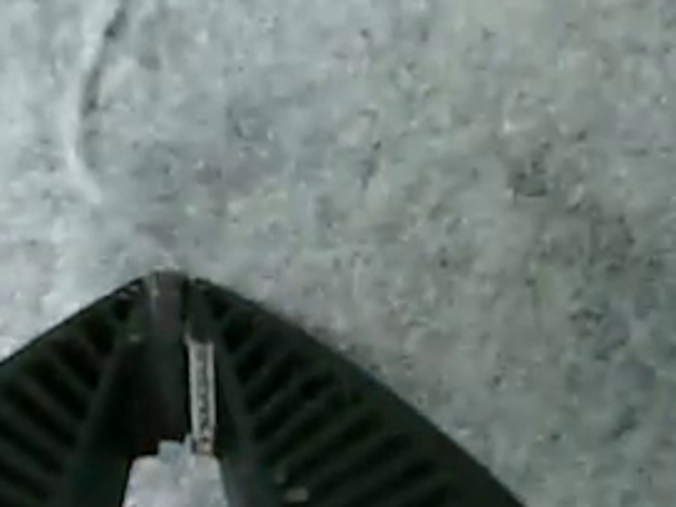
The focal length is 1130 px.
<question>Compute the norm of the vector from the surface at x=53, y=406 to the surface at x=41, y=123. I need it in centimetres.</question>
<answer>about 2.9 centimetres</answer>
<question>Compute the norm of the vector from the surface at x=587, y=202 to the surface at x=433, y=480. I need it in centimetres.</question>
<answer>about 4.0 centimetres</answer>
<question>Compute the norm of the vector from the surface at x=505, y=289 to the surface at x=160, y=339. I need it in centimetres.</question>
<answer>about 3.8 centimetres</answer>
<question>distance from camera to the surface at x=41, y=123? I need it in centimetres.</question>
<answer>about 11.1 centimetres</answer>
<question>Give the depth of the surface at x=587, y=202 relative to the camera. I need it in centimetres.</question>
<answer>about 12.3 centimetres</answer>
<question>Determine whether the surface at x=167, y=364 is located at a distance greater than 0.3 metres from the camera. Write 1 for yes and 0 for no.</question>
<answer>0</answer>
